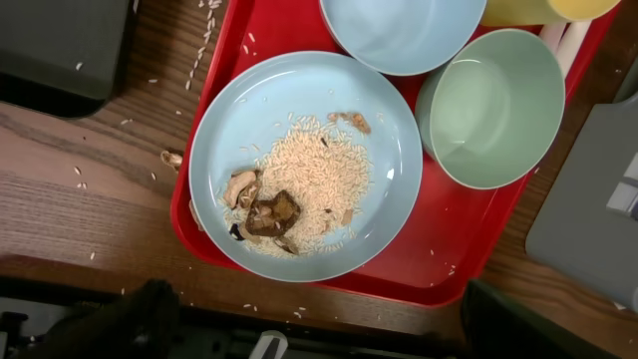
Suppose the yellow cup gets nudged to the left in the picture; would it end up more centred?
Yes

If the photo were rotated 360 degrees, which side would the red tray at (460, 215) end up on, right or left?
Right

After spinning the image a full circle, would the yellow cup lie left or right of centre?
Right

